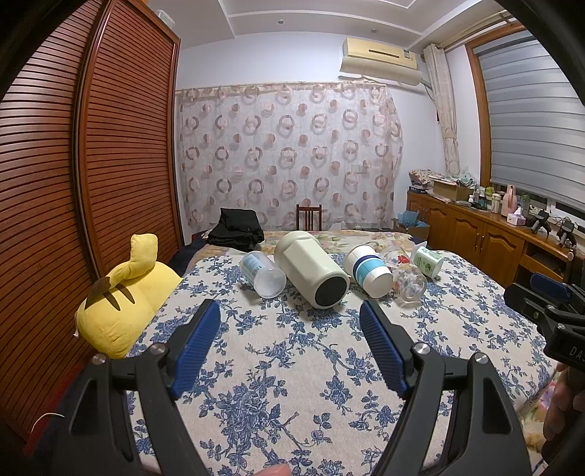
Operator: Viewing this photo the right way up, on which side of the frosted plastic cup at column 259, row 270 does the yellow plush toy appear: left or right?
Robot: left
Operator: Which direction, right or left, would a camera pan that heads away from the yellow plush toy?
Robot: right
